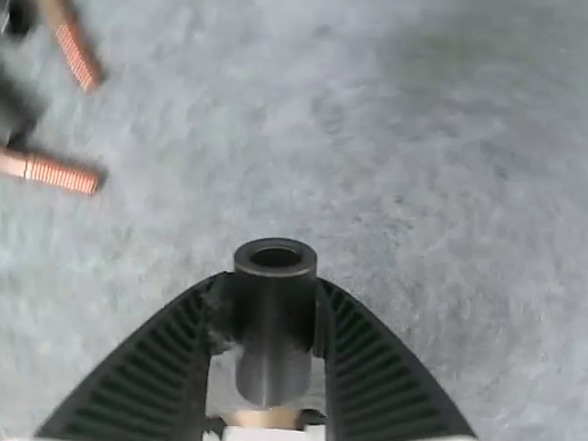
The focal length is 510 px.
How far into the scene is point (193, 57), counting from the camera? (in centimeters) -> 22.0 centimetres.
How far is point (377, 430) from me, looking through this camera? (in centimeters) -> 8.5 centimetres.
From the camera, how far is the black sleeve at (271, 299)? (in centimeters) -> 11.8 centimetres.
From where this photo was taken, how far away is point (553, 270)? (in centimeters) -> 24.5 centimetres.
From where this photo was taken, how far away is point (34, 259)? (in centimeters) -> 24.5 centimetres.
